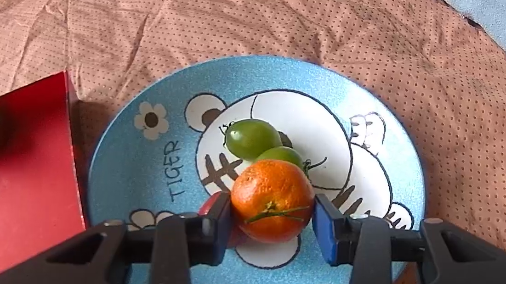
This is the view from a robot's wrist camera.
Seen in the photo, is the small orange fruit at pixel (273, 195) positioned left or right of the blue plate at pixel (161, 156)?

Right

Which way does the blue plate at pixel (161, 156) need to move relative to the camera to reach the small orange fruit at pixel (273, 195), farther or closer?

Closer

Is the small orange fruit at pixel (273, 195) less than 15 mm in width? Answer yes or no.

No

